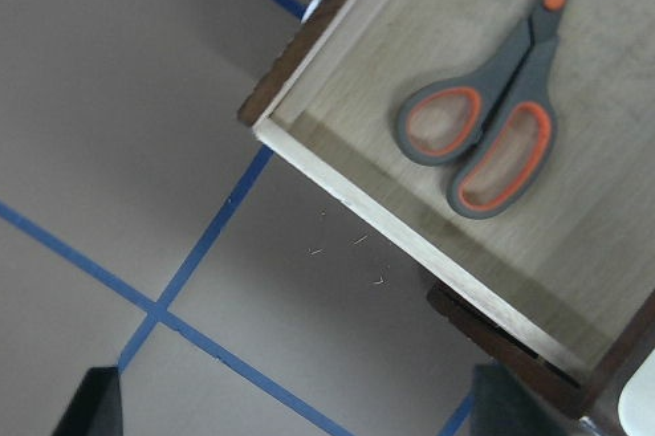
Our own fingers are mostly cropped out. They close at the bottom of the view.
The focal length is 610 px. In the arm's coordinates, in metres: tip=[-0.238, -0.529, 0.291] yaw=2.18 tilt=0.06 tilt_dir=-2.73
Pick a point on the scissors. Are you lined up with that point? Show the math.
Scissors: at (496, 109)
Where the gripper would land: (257, 265)
Gap right in the picture ≈ 0.128 m
Gap up in the picture ≈ 0.102 m
Picture right, in the arm's axes = (cos(yaw), sin(yaw)) = (cos(2.18), sin(2.18)) = (-0.572, 0.820)
Picture up, in the arm's axes = (-sin(yaw), cos(yaw)) = (-0.820, -0.572)
Move = gap right × picture right + gap up × picture up = 0.128 × (-0.572, 0.820) + 0.102 × (-0.820, -0.572) = (-0.157, 0.047) m
Target = tip + move = (-0.238, -0.529) + (-0.157, 0.047) = (-0.395, -0.482) m
Distance to move = √((-0.157)² + 0.047²) = 0.164 m
Lined up (within 0.02 m)? 0.164 ≥ 0.02, so no
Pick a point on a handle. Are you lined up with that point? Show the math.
Handle: at (508, 159)
Where the gripper would land: (257, 265)
Gap right in the picture ≈ 0.136 m
Gap up in the picture ≈ 0.075 m
Picture right, in the arm's axes = (cos(yaw), sin(yaw)) = (cos(2.18), sin(2.18)) = (-0.572, 0.820)
Picture up, in the arm's axes = (-sin(yaw), cos(yaw)) = (-0.820, -0.572)
Move = gap right × picture right + gap up × picture up = 0.136 × (-0.572, 0.820) + 0.075 × (-0.820, -0.572) = (-0.139, 0.069) m
Target = tip + move = (-0.238, -0.529) + (-0.139, 0.069) = (-0.377, -0.460) m
Distance to move = √((-0.139)² + 0.069²) = 0.155 m
Lined up (within 0.02 m)? 0.155 ≥ 0.02, so no
